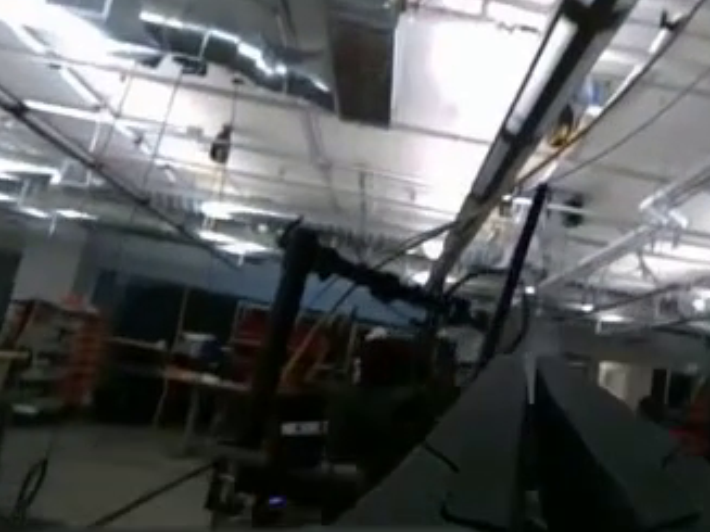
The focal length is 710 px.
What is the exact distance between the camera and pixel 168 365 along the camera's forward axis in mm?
4372

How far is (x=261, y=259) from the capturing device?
4553 mm

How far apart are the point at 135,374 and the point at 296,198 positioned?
1.407m

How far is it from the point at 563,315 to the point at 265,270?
1860mm

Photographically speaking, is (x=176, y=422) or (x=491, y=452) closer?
(x=491, y=452)

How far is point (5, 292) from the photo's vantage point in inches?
168.27

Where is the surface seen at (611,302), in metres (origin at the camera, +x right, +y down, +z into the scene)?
(1.549, 0.223, 4.073)

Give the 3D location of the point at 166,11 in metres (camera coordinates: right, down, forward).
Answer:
(-0.712, -0.982, 2.845)

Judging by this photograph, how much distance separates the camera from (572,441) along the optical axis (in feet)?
0.247

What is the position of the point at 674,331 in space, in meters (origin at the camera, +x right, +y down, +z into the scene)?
(1.947, 0.399, 4.052)

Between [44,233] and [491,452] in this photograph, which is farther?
[44,233]

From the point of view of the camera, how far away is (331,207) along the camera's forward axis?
4554mm

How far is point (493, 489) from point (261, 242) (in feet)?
14.845

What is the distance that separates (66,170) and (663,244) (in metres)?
3.560

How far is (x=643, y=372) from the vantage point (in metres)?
4.010

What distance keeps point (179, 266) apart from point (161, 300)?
231 mm

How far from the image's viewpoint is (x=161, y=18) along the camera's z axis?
9.309 ft

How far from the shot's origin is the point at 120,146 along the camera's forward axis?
14.863 feet

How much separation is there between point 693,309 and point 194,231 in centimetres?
306.4

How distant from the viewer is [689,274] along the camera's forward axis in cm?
390.1

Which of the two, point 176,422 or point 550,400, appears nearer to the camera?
point 550,400
